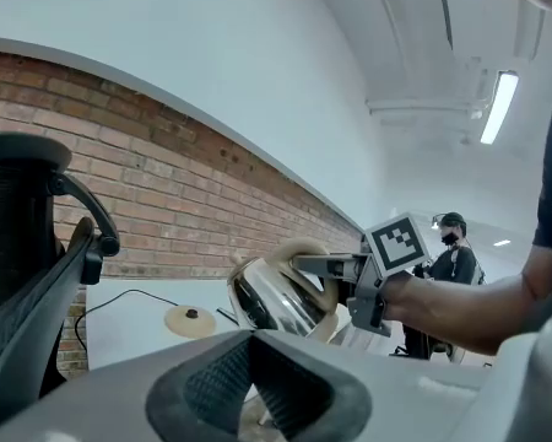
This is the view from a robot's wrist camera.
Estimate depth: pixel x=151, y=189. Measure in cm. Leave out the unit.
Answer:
61.2
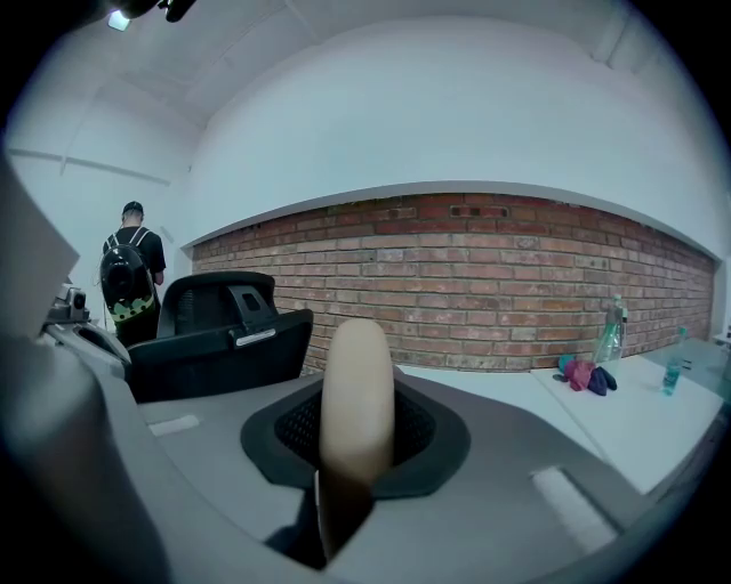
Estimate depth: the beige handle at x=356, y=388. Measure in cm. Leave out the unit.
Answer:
6.8
